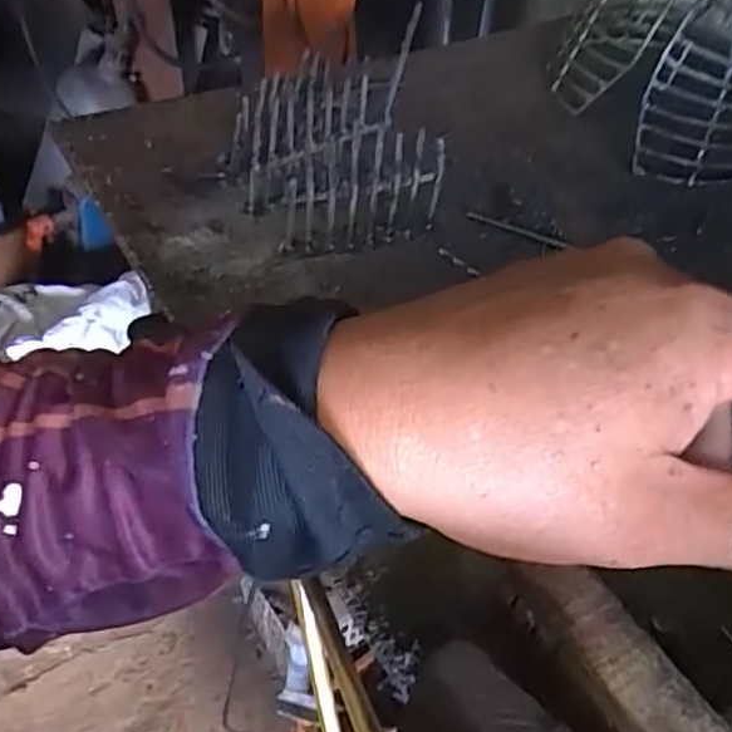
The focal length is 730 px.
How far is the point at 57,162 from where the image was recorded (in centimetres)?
146.8

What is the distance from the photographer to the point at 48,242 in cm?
150.7

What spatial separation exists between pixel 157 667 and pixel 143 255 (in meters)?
0.90

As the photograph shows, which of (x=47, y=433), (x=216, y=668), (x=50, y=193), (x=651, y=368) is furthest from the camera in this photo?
(x=50, y=193)

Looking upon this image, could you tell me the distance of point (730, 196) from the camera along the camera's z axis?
783 millimetres

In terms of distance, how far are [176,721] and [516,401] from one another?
1229 mm

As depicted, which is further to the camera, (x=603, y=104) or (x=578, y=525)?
(x=603, y=104)

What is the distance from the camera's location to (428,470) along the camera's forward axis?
166 millimetres

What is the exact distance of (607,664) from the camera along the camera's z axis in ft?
0.68

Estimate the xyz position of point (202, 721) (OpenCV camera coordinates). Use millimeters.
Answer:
(-263, 574, 1208)

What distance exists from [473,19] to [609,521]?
5.083ft

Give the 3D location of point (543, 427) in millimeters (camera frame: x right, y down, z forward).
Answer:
(39, 14, 164)

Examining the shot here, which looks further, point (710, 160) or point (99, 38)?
point (99, 38)

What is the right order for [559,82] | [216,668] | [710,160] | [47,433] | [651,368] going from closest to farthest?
1. [651,368]
2. [47,433]
3. [710,160]
4. [559,82]
5. [216,668]

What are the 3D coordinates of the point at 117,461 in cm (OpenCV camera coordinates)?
(-6.5, 2.5, 19.3)

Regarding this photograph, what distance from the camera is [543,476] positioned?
0.16m

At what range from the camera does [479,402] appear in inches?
6.54

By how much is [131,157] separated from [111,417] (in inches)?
23.10

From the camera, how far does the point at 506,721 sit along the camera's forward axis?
0.20m

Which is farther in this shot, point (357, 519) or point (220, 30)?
point (220, 30)

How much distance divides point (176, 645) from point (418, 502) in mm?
1252

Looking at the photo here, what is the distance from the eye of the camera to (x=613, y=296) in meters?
0.17

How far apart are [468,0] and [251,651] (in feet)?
4.27
